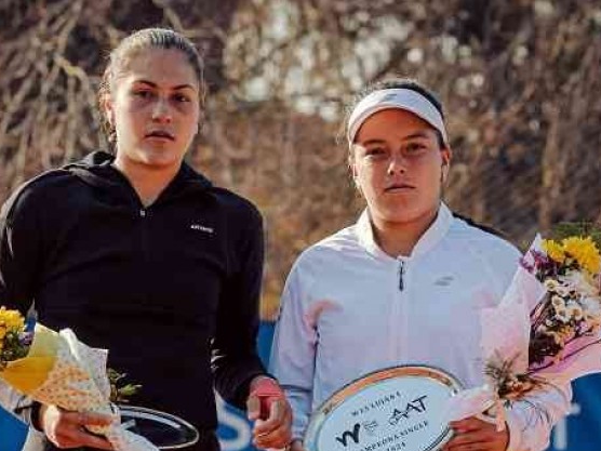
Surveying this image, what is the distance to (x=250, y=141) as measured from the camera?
55.6 ft

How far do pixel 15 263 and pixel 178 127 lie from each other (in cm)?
49

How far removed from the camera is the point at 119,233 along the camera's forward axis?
655 centimetres

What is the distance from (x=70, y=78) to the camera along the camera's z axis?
1711cm

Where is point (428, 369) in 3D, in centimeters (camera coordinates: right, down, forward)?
(28, 32, 657)

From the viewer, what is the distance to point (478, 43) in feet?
56.0

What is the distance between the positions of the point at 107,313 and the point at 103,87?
836 millimetres

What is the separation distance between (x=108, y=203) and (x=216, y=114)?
10.4 m

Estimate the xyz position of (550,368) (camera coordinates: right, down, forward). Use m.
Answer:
(0.55, 0.32, 6.59)

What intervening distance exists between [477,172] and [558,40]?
96 centimetres

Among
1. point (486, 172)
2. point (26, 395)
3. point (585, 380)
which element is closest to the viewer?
point (26, 395)

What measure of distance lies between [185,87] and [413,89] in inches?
26.7

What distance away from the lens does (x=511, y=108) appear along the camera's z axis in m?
16.6

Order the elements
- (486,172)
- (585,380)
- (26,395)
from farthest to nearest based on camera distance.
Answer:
(486,172) → (585,380) → (26,395)

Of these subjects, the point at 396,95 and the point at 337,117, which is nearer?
the point at 396,95

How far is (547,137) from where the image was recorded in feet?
54.1

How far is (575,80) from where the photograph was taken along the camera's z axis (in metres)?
16.6

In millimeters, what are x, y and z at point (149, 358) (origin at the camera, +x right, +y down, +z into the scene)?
(-326, 288, 6417)

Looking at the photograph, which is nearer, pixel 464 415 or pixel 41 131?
pixel 464 415

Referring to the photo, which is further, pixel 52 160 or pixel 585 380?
pixel 52 160

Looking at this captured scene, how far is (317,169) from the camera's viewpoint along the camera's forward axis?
16816 millimetres

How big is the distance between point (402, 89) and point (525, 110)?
965cm

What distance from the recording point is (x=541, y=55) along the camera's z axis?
16804mm
